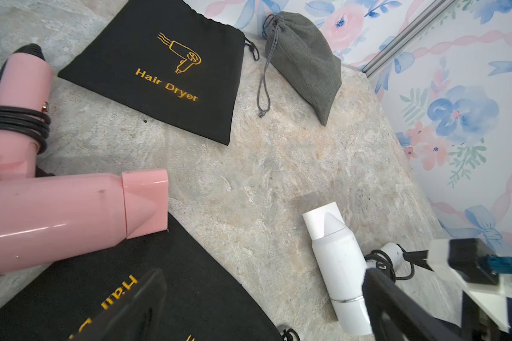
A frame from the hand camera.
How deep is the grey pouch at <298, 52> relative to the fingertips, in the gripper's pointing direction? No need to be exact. Around 39 centimeters to go.
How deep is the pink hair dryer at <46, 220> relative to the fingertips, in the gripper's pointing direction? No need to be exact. Around 5 centimeters to go.
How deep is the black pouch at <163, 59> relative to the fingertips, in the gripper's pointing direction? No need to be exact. Around 30 centimeters to go.
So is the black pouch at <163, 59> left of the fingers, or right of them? left
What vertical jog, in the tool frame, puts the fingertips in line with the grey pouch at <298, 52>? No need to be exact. Move 8 centimeters up.
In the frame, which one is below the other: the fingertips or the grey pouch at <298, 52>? The fingertips appear below the grey pouch at <298, 52> in the frame.
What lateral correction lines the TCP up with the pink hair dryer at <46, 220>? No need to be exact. Looks like 16 centimeters to the left.
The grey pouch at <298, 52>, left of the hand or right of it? For the grey pouch at <298, 52>, it's right.
